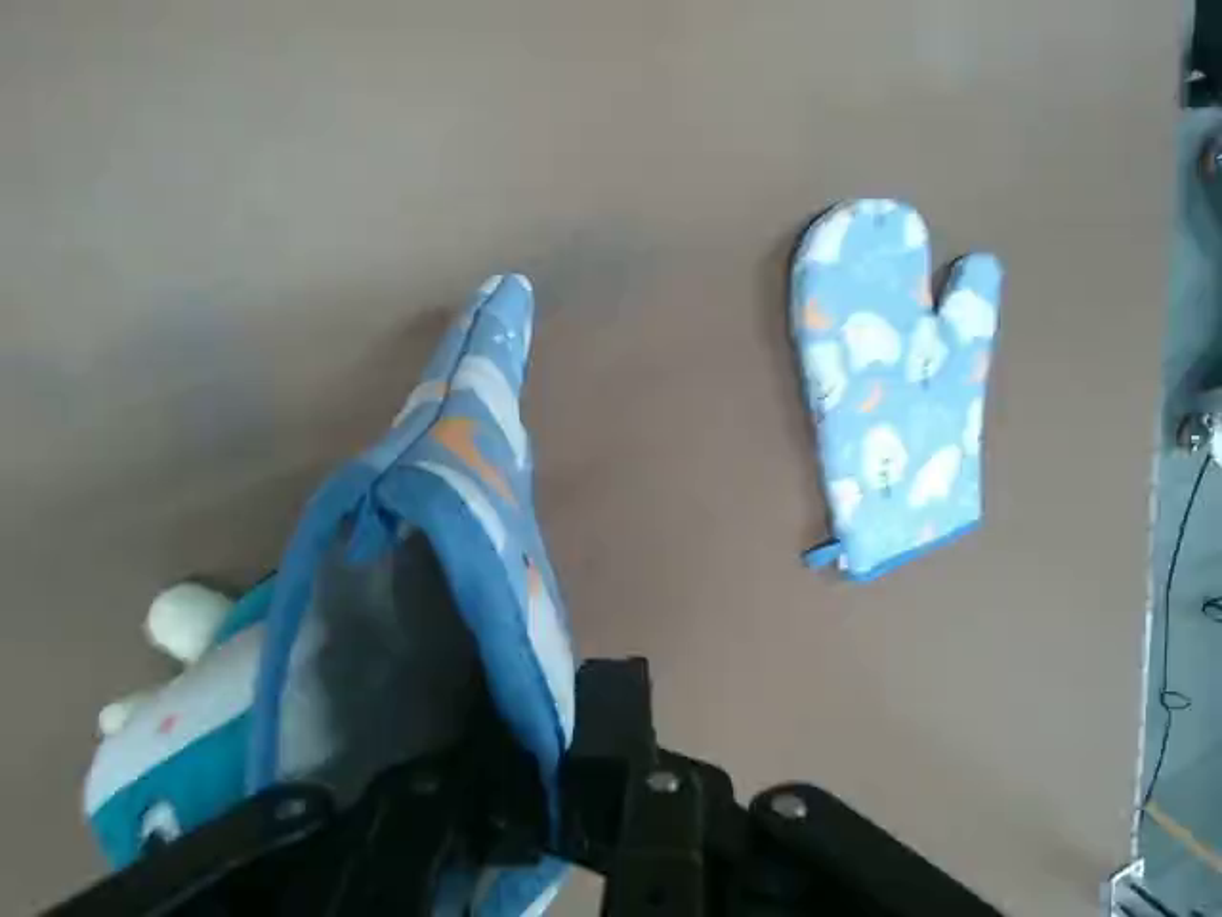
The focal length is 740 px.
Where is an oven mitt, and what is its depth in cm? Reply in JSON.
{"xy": [892, 362], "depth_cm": 49.6}
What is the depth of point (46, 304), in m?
0.329
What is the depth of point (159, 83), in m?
0.324
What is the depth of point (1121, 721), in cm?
75.1
